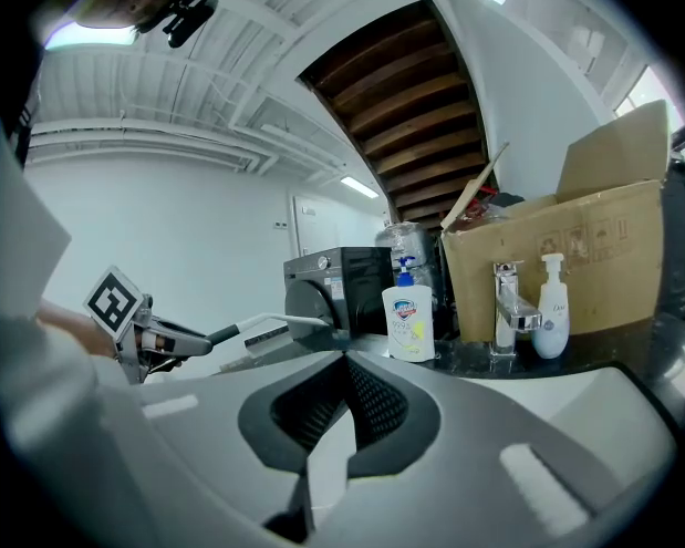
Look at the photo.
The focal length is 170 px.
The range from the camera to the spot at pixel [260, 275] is 197 centimeters.
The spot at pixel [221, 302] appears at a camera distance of 159 centimeters.
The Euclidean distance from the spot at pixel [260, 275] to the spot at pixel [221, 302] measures 56 centimeters.
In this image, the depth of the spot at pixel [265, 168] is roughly 186 centimeters.
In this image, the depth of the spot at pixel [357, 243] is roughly 351 centimeters.
